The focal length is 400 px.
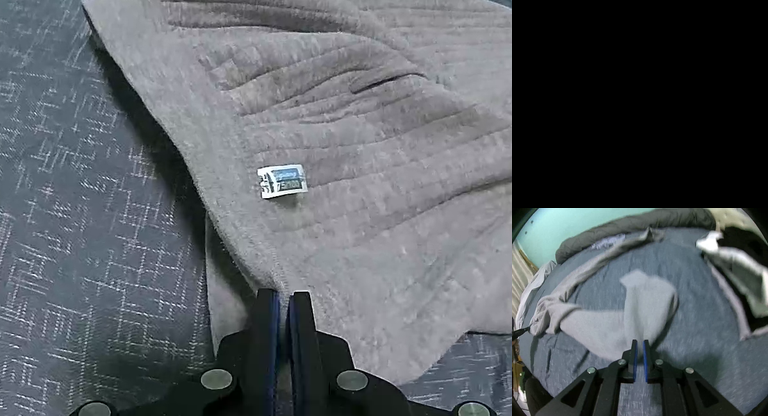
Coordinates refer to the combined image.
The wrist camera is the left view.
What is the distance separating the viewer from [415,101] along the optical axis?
22.6cm

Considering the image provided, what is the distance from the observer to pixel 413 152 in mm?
225

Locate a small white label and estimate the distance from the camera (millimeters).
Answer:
[280,181], 201 millimeters

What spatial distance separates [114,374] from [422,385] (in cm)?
17.0

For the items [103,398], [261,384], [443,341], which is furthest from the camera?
[443,341]

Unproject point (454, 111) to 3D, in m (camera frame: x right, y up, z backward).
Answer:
(0.126, 0.061, -0.224)

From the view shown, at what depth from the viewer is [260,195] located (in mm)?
196

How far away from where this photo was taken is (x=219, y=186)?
18.5 centimetres

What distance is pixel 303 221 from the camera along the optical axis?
0.202 metres

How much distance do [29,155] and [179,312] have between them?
11.9 centimetres

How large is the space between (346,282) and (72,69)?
207mm

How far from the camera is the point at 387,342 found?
0.612 feet

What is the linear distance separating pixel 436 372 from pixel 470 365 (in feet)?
0.092

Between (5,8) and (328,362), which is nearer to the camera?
(328,362)

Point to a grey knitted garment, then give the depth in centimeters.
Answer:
(376,117), 22.8 centimeters

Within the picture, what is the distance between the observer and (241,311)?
0.187 metres

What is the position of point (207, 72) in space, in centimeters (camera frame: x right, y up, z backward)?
(-2.8, 7.6, -21.2)

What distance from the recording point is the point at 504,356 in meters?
0.219

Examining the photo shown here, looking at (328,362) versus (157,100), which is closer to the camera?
(328,362)
